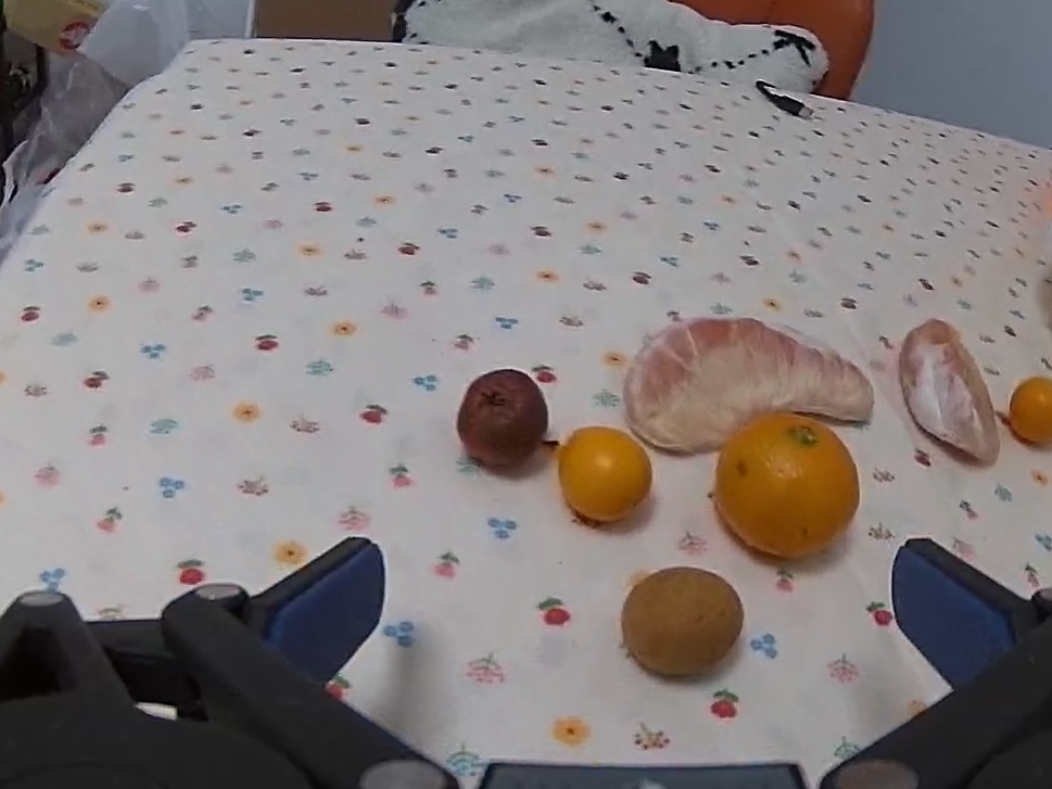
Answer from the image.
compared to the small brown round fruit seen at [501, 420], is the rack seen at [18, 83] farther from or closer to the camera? farther
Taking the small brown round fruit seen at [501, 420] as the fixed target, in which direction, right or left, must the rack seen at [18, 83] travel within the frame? right
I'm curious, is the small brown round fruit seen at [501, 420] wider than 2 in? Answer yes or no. no
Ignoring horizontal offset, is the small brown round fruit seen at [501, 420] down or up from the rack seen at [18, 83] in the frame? down
